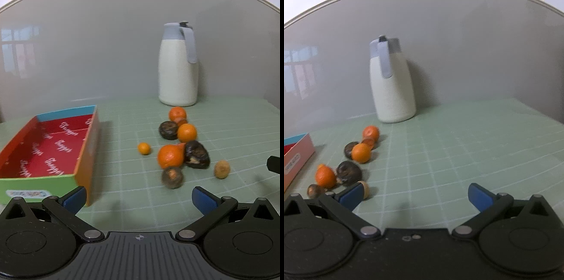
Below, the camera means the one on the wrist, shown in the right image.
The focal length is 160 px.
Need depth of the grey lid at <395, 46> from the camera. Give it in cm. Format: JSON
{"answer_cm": 38.9}
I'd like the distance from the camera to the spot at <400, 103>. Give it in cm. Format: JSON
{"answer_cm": 44.6}
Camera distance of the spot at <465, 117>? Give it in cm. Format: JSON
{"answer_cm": 43.7}
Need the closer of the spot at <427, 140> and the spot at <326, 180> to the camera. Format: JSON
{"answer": "spot at <326, 180>"}
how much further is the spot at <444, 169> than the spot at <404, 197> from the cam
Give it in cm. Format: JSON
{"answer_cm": 4.5}
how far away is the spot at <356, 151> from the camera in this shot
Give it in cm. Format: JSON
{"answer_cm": 27.4}
